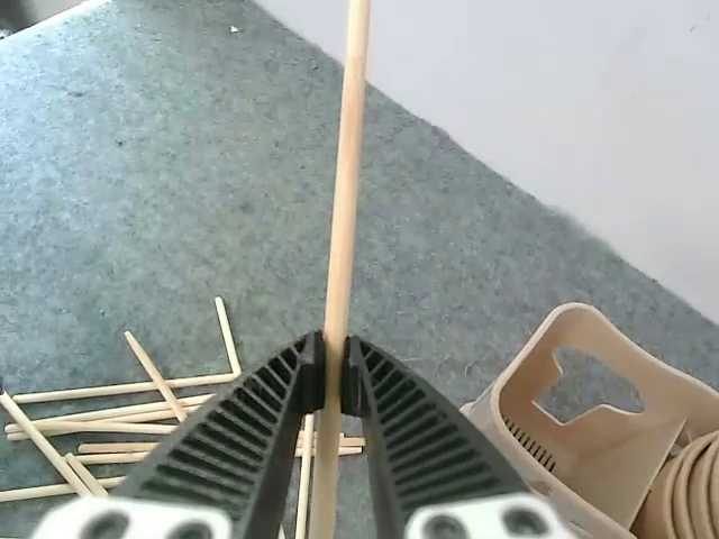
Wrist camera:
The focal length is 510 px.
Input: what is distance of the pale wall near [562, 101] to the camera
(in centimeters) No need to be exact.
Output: 41 cm.
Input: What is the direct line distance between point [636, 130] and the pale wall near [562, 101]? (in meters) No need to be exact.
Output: 0.06 m.
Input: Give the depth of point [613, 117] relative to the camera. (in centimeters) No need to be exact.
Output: 39 cm.
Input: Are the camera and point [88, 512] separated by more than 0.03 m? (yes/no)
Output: Yes.
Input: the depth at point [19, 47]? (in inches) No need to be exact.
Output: 21 in.
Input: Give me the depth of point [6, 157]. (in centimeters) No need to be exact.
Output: 45 cm.
